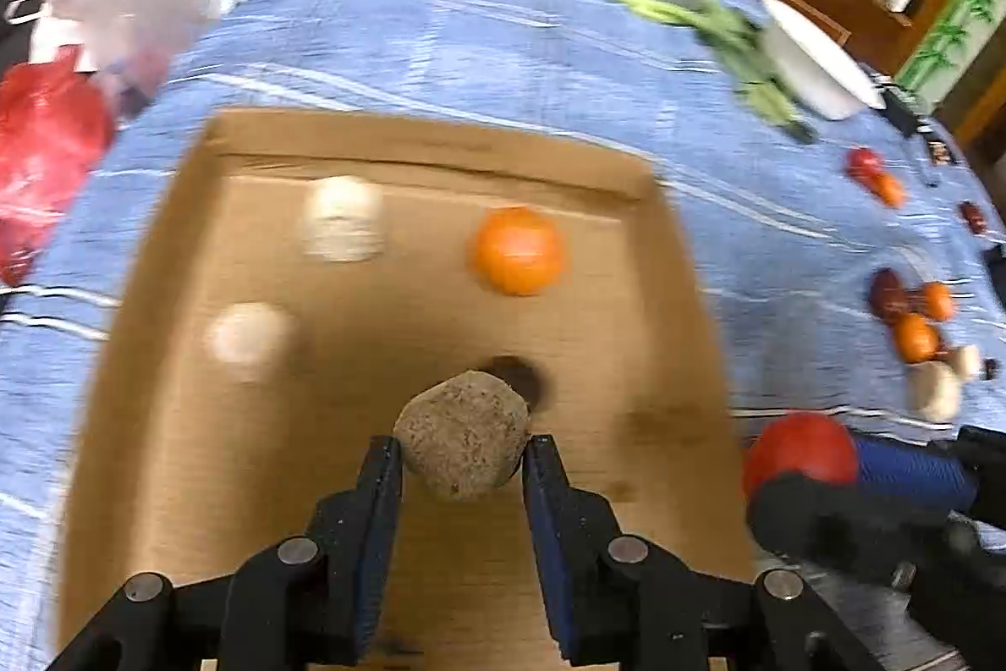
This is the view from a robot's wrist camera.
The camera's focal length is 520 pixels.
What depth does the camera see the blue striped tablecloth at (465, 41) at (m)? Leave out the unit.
0.305
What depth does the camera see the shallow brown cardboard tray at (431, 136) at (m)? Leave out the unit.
0.212
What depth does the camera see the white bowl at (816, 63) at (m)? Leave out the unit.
0.323
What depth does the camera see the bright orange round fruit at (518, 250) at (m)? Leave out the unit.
0.195
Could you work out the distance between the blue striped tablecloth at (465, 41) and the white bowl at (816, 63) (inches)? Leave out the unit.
11.7
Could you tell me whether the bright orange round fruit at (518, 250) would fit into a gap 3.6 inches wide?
Yes
